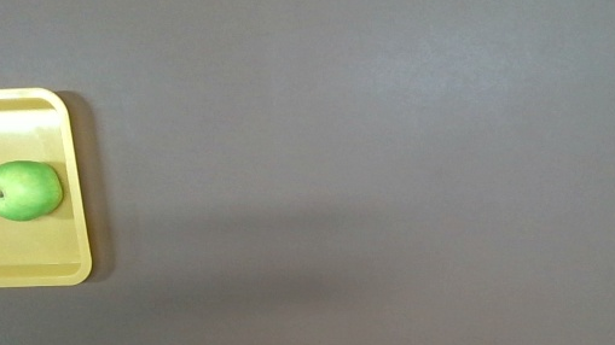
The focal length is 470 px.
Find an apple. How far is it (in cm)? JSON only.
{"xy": [21, 189], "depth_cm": 57.5}
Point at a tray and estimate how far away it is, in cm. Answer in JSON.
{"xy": [35, 268], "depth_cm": 66.1}
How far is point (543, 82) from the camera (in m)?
0.59
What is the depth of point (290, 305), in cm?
66.9
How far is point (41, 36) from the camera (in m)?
0.60
